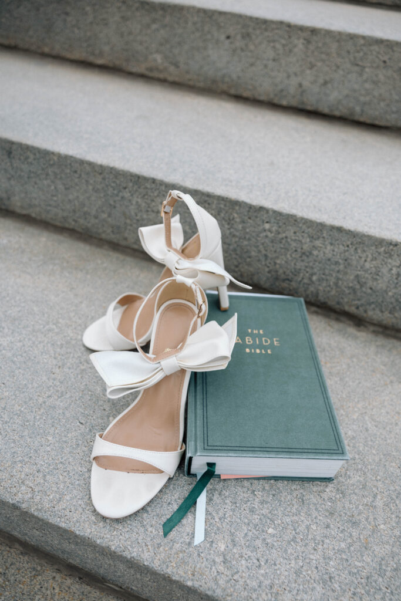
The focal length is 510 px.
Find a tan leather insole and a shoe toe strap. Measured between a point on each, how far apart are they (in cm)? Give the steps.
Tan leather insole: at (154, 401), depth ≈ 50.1 cm
Shoe toe strap: at (139, 455), depth ≈ 45.9 cm
Difference in the image plane ≈ 4.1 cm
Depth difference = 50.1 − 45.9 = 4.2 cm
Total distance = √(difference in the image plane² + depth difference²) = √(4.1² + 4.2²) = 5.9 cm
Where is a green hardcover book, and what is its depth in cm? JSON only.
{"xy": [265, 398], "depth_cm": 49.3}
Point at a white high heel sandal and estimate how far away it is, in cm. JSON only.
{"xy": [159, 397], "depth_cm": 50.2}
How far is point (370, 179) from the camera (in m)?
0.69
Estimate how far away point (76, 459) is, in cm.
48.5
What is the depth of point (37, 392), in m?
0.54
